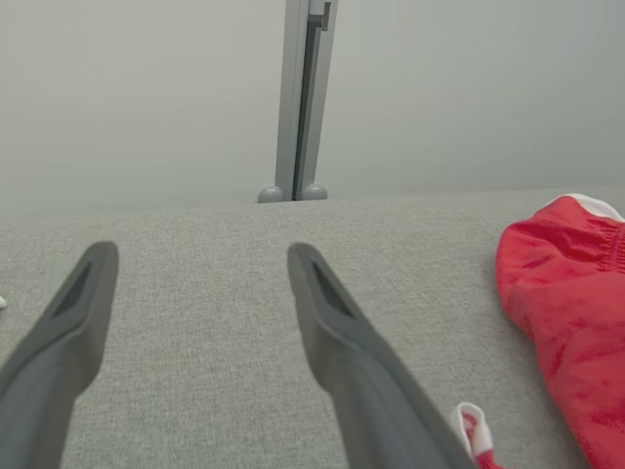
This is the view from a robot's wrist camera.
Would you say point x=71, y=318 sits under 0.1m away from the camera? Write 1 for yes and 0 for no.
1
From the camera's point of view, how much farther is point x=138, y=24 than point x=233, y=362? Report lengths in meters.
0.282
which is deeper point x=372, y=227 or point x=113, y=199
point x=113, y=199
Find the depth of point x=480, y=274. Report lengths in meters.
0.320
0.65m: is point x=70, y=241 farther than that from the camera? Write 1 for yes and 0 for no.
0
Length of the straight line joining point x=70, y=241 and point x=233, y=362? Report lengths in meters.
0.183
